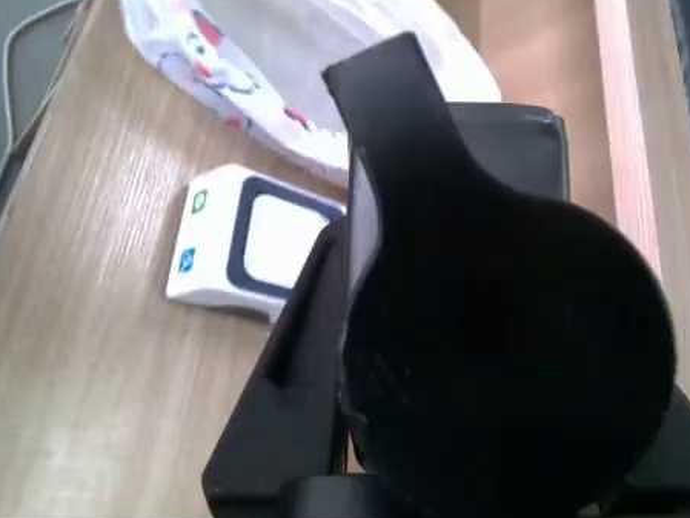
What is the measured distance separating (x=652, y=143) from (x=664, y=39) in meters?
0.196

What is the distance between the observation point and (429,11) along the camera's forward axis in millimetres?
484

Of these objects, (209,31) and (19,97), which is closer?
(209,31)

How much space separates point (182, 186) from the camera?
0.398 metres

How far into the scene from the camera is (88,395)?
325mm

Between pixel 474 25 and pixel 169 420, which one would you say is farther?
pixel 474 25

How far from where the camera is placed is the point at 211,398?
0.381 metres

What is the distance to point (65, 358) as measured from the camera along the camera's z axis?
12.62 inches

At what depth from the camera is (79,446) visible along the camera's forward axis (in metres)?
0.315

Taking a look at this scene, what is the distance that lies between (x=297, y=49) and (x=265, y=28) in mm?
38

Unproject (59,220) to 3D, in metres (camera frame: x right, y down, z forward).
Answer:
(-0.179, -0.024, 0.334)

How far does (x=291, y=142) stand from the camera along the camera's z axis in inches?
15.77

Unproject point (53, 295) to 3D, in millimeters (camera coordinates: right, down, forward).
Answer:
(-177, 22, 323)

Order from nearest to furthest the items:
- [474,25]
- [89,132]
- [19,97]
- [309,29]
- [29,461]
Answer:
[29,461], [89,132], [309,29], [474,25], [19,97]

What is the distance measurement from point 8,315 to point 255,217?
0.511 feet

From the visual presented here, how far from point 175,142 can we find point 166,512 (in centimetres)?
26.4

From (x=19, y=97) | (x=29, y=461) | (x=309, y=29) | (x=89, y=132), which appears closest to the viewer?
(x=29, y=461)

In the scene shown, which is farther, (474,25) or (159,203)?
(474,25)

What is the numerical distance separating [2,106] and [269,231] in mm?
886

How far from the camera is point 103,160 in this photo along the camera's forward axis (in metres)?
0.361

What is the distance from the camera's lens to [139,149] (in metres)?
0.380

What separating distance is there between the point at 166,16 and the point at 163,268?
17.3cm

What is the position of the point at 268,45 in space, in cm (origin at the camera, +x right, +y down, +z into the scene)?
(-7.2, -20.3, 48.6)
